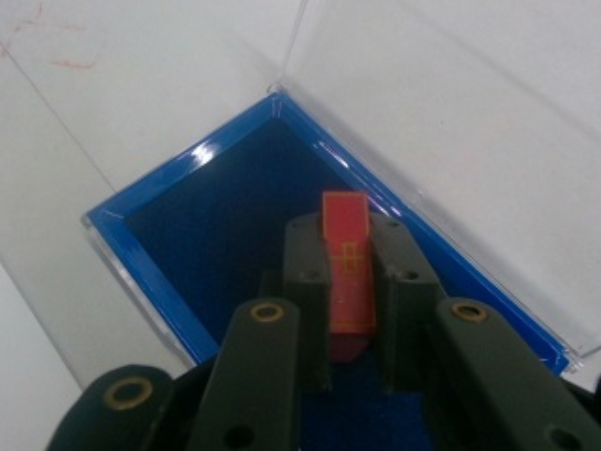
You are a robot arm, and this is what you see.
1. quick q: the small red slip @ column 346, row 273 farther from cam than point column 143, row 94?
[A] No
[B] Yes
[A]
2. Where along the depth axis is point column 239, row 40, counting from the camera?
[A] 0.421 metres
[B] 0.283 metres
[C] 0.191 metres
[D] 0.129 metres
[C]
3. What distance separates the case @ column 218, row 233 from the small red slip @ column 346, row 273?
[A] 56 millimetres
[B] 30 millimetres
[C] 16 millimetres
[A]
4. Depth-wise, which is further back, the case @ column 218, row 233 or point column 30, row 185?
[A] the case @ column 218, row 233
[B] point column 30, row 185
[B]
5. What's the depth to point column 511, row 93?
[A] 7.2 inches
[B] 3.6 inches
[A]
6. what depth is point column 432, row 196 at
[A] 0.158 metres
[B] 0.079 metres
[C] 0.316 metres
[A]
